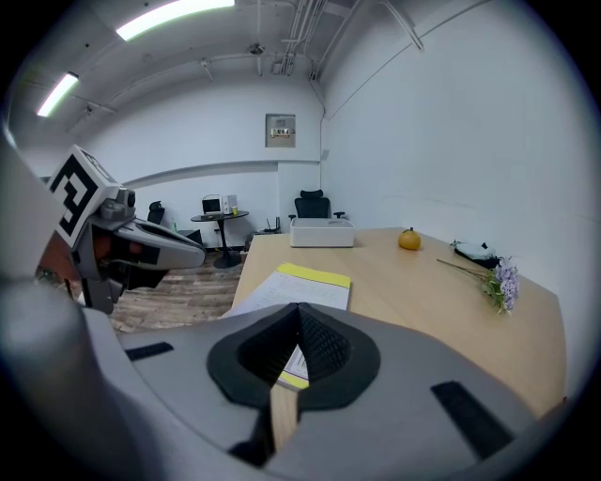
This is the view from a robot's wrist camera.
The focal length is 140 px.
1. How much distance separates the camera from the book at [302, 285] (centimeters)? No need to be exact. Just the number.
31
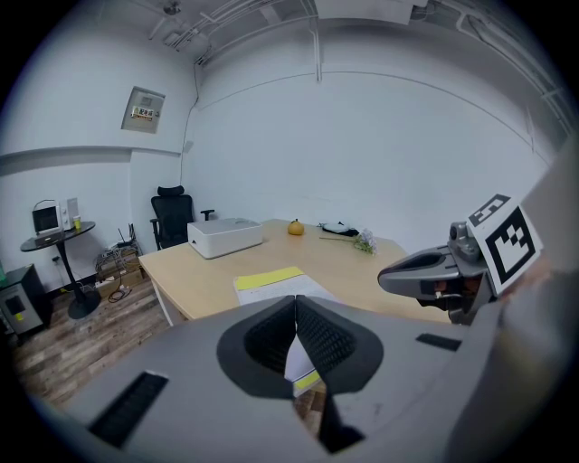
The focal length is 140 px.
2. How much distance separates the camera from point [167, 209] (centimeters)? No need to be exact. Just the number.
131
